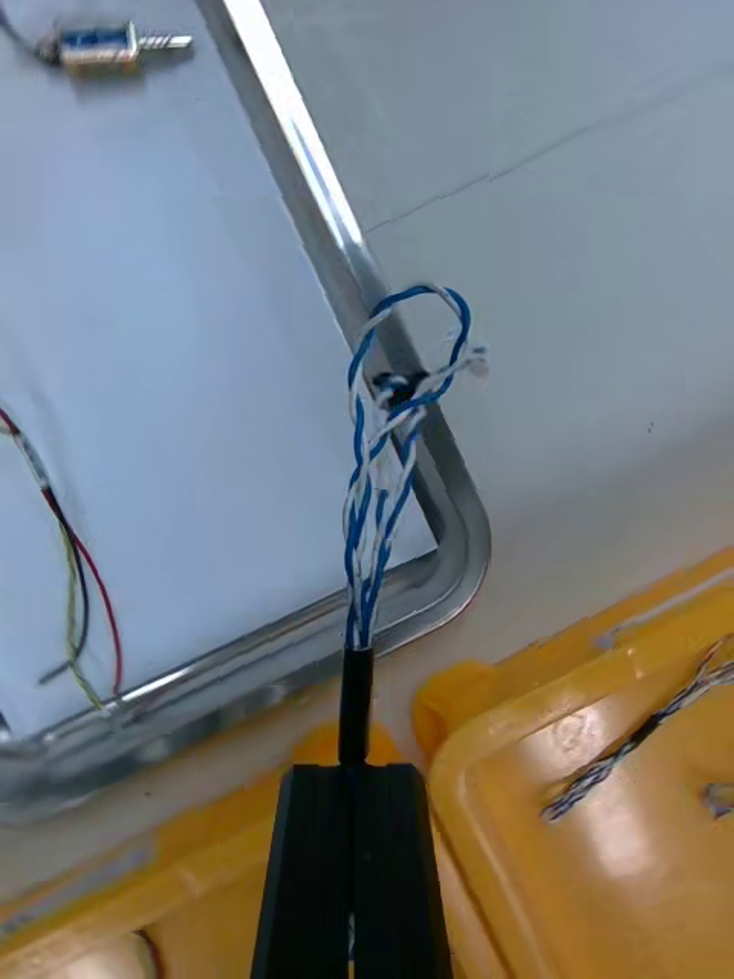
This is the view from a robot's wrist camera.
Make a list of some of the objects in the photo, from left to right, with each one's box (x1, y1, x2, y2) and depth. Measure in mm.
metal tray: [0, 0, 491, 825]; 257 mm
red black yellow wire: [0, 408, 122, 707]; 269 mm
yellow plastic bin: [0, 724, 401, 979]; 221 mm
small solenoid: [0, 3, 194, 75]; 246 mm
yellow plastic bin: [428, 574, 734, 979]; 314 mm
black white twisted cable: [541, 635, 734, 823]; 306 mm

